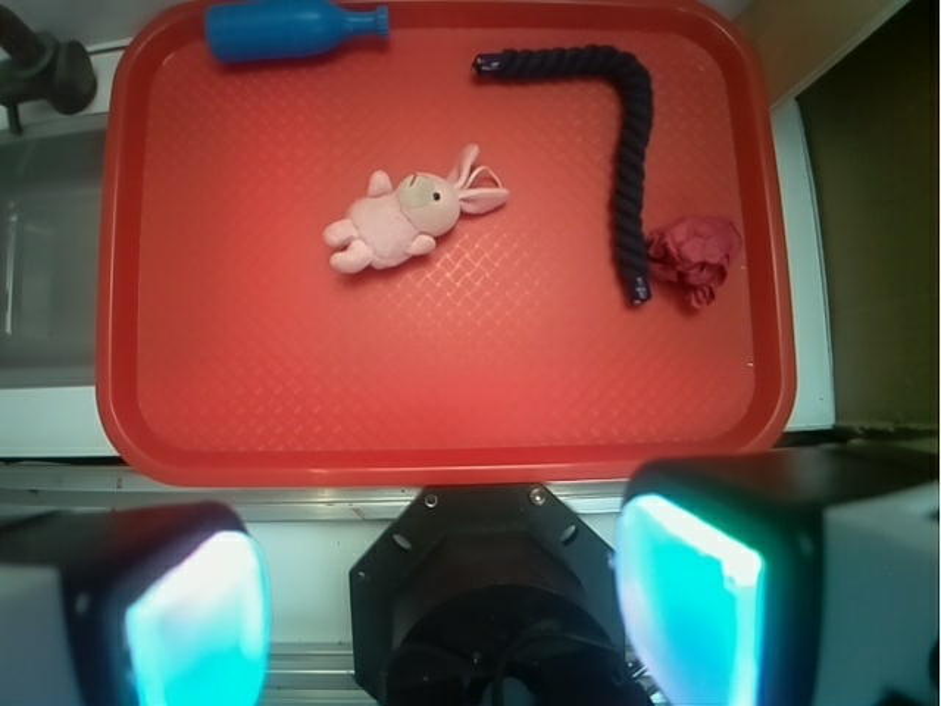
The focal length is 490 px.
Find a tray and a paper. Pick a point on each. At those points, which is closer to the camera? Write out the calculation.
Tray: pixel (369, 369), depth ≈ 29.0 cm
Paper: pixel (694, 261), depth ≈ 26.0 cm
Depths: 26.0 < 29.0
Closer to the camera: paper
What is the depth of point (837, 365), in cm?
29.7
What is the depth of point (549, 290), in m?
0.295
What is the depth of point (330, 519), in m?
0.285
